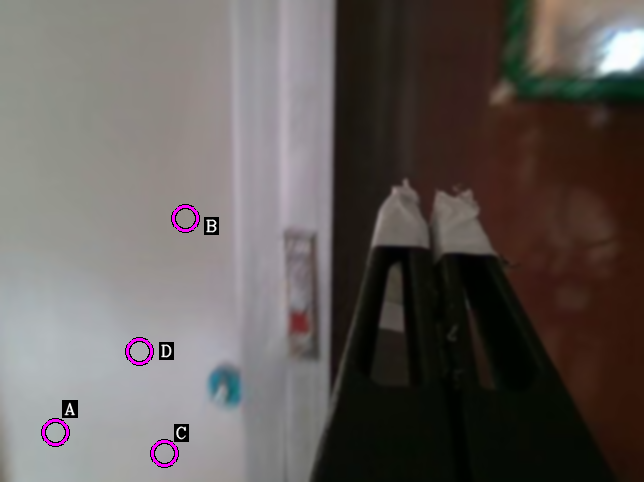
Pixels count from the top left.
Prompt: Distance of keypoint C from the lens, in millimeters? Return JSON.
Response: {"result_mm": 841}

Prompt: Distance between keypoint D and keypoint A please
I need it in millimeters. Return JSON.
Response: {"result_mm": 264}

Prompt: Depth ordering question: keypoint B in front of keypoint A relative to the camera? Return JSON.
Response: {"result": true}

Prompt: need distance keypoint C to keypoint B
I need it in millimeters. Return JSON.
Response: {"result_mm": 350}

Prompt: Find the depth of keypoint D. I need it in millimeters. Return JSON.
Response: {"result_mm": 831}

